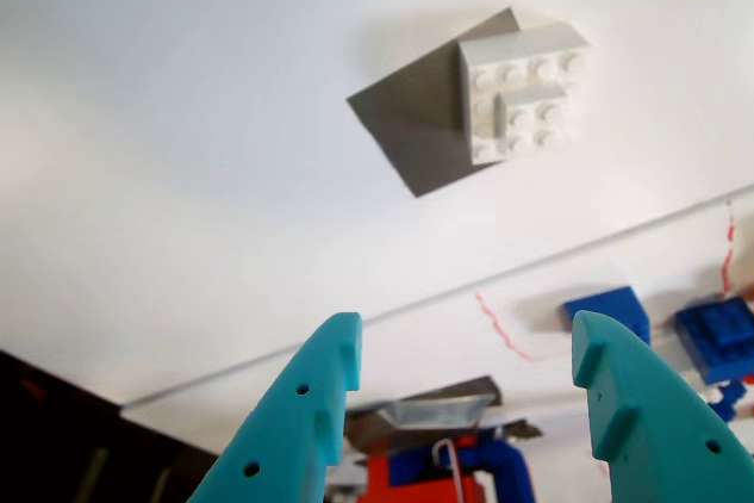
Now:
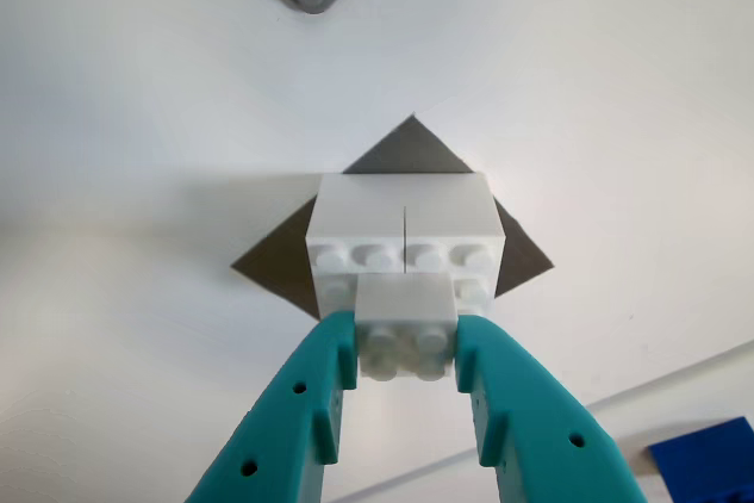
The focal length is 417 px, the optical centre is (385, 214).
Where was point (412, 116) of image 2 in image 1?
[508, 7]
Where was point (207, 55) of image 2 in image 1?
out of view
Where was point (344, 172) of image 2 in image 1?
[452, 40]
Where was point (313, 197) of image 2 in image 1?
[424, 55]
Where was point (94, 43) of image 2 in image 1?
out of view
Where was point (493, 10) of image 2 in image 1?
out of view
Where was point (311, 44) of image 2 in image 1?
out of view
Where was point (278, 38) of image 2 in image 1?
out of view
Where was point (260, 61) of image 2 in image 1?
out of view
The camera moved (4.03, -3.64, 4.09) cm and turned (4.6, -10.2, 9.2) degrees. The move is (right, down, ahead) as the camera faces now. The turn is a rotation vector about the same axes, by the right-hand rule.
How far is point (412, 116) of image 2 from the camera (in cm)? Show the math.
Match in image 1: (508, 7)
Lens distortion: small
With the camera's turn undone = (508, 7) rotated by (-4.6, 10.2, -9.2) degrees = (553, 13)
Parallax in x = 553 - 412 = 141 px
Pixels from centre = 553 - 385 = 168 px
Depth = (focal length × move right - pixels from centre × move ahead) / parallax = (417 × 4.03 - 168 × 4.09) / 141 = (1680.51 - 687.12) / 141 = 993.39 / 141 = 7.0 cm
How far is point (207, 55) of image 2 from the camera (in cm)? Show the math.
Match in image 1: out of view, so can't triangulate
Depth by eye ≈ 6.6 cm
